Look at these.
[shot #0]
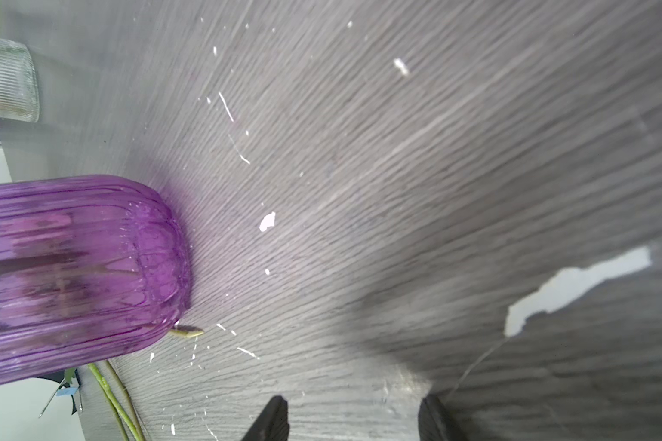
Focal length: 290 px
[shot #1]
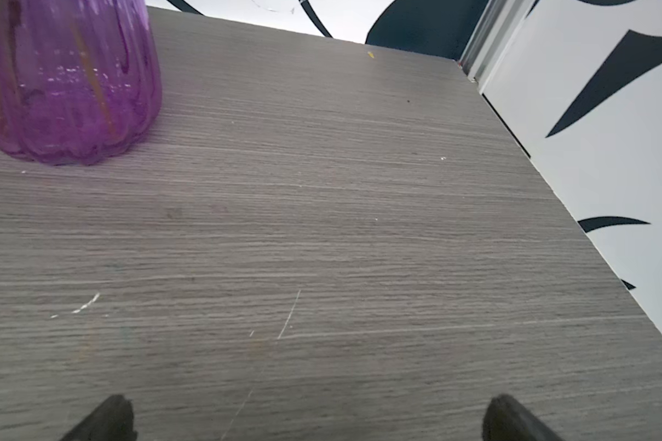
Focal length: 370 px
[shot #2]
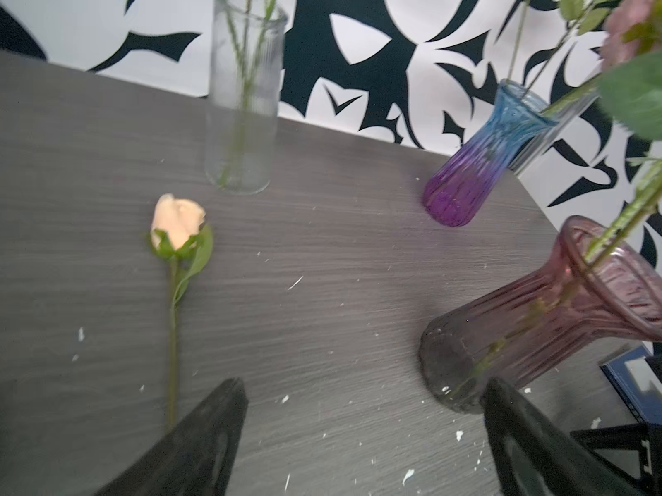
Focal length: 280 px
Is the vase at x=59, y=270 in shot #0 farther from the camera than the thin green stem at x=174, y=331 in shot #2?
No
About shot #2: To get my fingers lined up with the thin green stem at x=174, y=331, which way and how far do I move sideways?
Left by 17.0 cm
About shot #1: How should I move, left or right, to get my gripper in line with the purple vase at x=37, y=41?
Left
